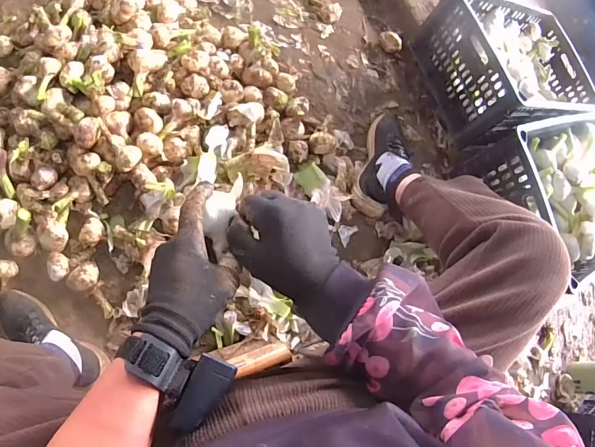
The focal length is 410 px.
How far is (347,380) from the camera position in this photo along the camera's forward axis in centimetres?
37.2

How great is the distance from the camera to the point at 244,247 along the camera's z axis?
1.241 ft

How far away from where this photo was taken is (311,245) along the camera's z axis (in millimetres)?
369

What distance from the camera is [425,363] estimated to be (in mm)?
342

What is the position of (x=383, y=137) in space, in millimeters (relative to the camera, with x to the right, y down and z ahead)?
(183, -175, 819)

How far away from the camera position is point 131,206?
0.680m

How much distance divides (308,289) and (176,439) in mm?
176

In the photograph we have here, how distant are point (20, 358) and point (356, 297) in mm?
433

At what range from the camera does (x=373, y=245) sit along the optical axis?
81.2 cm

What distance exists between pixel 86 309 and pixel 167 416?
1.340 ft

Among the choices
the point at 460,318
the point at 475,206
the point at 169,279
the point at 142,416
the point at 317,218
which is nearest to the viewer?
the point at 142,416

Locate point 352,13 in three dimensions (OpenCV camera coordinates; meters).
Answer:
(0.177, -0.563, 0.998)

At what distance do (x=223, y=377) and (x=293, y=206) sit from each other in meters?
0.165

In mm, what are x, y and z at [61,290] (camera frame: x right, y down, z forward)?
(-406, 117, 615)

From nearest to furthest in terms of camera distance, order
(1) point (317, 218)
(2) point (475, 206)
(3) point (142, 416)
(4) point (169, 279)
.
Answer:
(3) point (142, 416) → (4) point (169, 279) → (1) point (317, 218) → (2) point (475, 206)

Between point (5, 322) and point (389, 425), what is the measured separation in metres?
0.663

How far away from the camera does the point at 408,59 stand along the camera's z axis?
0.984 meters

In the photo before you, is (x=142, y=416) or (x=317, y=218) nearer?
(x=142, y=416)

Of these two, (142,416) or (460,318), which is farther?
(460,318)

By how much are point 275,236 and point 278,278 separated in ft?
0.130

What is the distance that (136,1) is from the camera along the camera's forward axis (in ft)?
2.424

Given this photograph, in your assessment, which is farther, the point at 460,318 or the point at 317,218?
the point at 460,318

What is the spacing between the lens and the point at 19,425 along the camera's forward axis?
0.260 m
